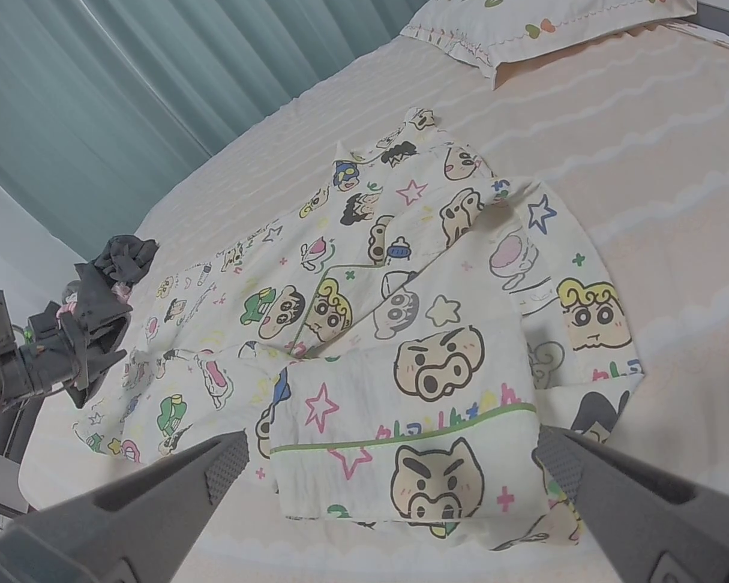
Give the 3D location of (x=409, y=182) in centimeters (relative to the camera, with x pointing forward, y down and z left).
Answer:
(27.4, -10.0, -4.1)

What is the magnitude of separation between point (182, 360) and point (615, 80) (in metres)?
0.583

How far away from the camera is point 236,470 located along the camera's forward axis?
3.36 inches

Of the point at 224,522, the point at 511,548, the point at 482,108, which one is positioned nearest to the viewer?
the point at 511,548

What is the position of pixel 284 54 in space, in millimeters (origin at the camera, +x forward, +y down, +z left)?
(1238, -1122, 397)

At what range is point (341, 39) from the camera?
47.41 inches

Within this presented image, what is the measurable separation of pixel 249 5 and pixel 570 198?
164.4 centimetres

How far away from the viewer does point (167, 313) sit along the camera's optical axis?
0.457 m

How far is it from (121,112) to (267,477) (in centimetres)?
206.2

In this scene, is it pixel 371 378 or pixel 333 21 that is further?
pixel 333 21

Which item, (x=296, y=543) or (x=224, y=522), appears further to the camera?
(x=224, y=522)

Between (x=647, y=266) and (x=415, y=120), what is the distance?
12.06 inches

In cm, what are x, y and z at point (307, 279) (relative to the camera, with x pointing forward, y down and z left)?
(29.5, -1.1, 5.5)

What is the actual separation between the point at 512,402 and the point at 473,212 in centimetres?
13.4

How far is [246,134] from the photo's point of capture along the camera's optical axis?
46.95 inches

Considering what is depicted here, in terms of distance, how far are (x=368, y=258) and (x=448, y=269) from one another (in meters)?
0.071

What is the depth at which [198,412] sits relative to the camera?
0.262 meters

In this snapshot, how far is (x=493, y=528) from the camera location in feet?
0.348

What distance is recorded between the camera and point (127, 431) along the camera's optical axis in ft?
0.955

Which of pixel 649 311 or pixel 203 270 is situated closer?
pixel 649 311

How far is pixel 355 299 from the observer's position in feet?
0.788

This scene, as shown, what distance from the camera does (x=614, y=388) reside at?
11.1 cm

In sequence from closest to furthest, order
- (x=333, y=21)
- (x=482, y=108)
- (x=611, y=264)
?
(x=611, y=264)
(x=482, y=108)
(x=333, y=21)
